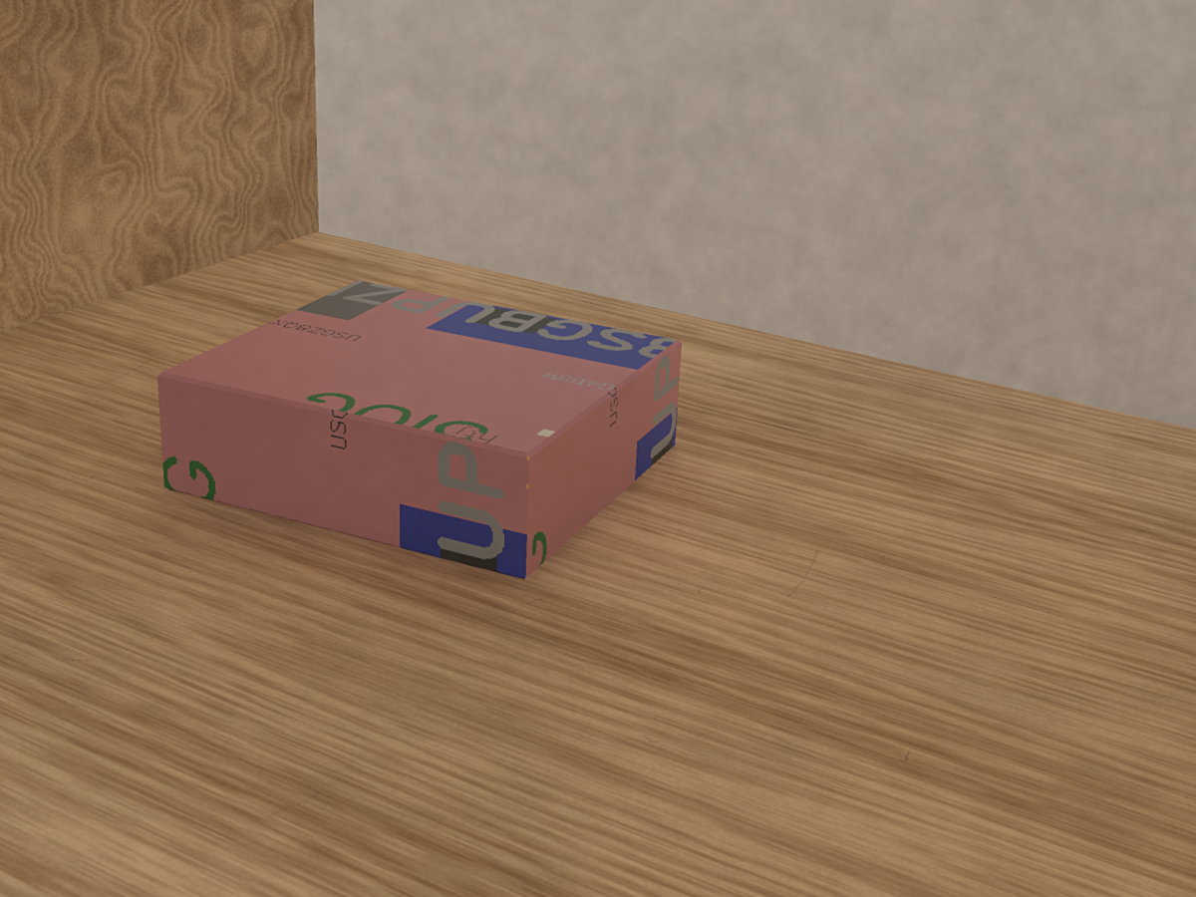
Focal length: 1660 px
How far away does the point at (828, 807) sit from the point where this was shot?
10 inches
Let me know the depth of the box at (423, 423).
13 inches
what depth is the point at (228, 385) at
13 inches
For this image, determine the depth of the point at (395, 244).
123 inches
